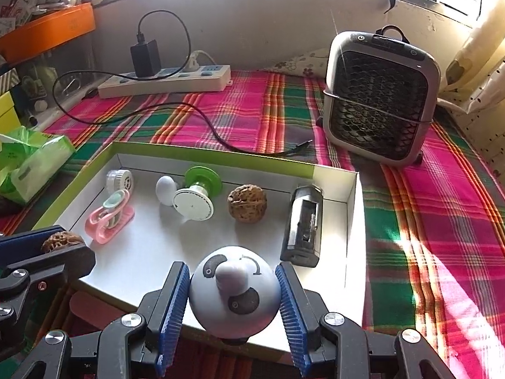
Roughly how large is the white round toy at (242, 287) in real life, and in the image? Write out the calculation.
Physical size ≈ 3.8 cm
Endpoints: (197, 320), (270, 267)
Apparent size = √((270 − 197)² + (320 − 267)²) = 90 px
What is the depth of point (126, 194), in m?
0.214
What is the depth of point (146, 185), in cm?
25.1
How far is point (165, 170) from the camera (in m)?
0.259
